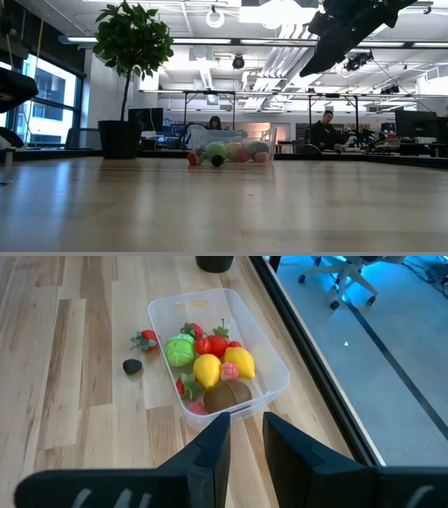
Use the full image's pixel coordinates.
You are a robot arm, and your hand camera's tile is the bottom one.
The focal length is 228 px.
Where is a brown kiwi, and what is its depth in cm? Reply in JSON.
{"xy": [227, 394], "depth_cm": 30.2}
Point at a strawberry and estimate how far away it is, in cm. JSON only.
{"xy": [143, 340], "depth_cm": 35.4}
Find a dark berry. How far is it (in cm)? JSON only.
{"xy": [131, 366], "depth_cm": 33.5}
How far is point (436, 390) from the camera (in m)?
1.532
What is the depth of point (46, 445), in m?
0.280
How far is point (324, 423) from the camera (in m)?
0.344
